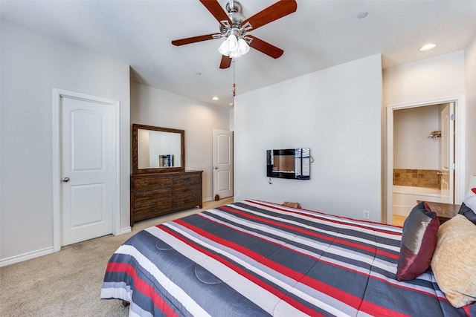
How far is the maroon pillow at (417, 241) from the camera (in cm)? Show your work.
Endpoints: (424, 201), (409, 280)
True size: about 37.0 cm
Size in pixels = sqrt((424 - 409)^2 + (280 - 201)^2) = 80 px
Focal length: about 190 px
Distance = focal length * true size / size in pixels = 190 * 37.0 / 80 = 87.9 cm
